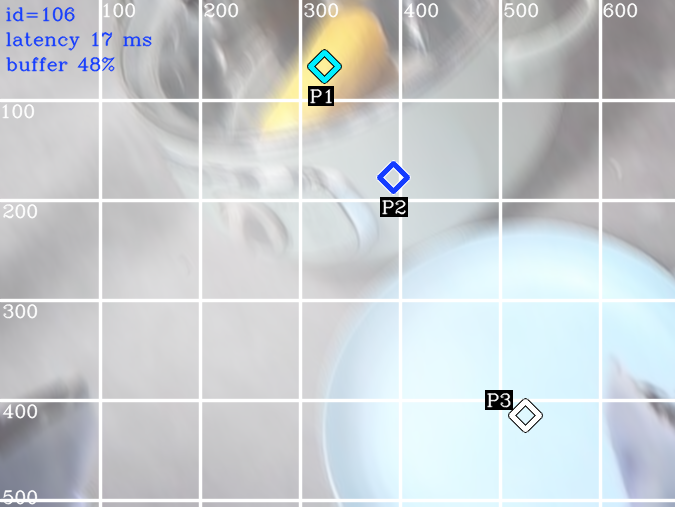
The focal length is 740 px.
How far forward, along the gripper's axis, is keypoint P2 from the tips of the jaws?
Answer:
approximately 24.7 cm
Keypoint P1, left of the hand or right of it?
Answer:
left
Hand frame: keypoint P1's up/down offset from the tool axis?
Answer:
up by 1.7 cm
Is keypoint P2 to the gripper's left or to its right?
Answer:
right
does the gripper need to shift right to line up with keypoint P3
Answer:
yes
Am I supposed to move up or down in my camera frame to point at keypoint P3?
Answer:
down
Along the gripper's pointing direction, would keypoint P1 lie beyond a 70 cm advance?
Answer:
no
